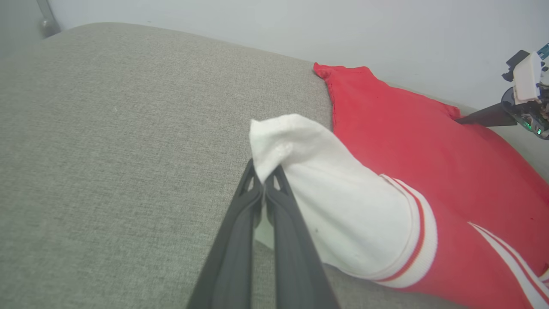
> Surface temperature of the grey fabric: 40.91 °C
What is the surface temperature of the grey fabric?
40.91 °C
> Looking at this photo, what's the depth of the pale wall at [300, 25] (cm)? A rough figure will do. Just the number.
53
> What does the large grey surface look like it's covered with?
It looks like it's covered with a woven fabric.
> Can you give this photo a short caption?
Gripper reaching over a garment on a grey surface
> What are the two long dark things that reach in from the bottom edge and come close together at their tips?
They are the fingers of a gripper.
